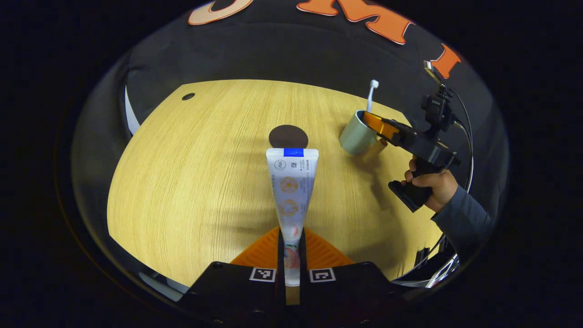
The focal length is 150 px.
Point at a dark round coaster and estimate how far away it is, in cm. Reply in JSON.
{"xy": [288, 136], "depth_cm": 30.4}
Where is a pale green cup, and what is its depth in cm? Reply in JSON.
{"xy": [358, 136], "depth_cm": 27.2}
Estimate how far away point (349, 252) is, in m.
0.210
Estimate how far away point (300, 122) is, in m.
0.341
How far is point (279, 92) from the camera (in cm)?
39.7
